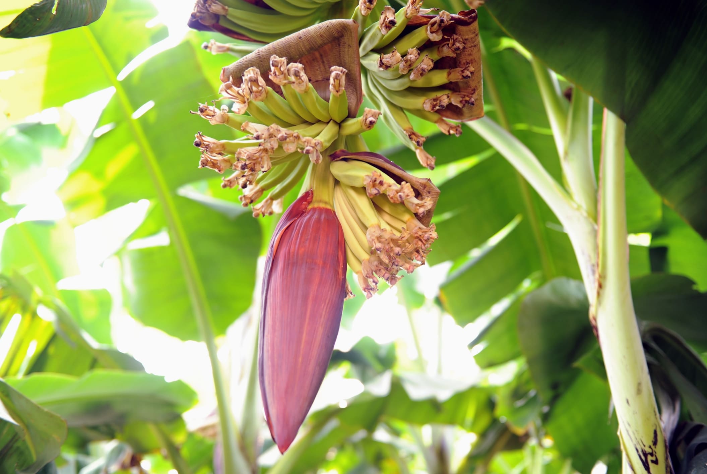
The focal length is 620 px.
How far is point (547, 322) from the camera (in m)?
1.136
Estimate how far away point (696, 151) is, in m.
0.873
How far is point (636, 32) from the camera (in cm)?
81.6
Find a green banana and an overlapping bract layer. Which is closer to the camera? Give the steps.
Green banana: pixel (390, 114), depth ~ 80.5 cm
Overlapping bract layer: pixel (299, 314), depth ~ 58.7 cm
Depths: 58.7 < 80.5
Closer to the camera: overlapping bract layer
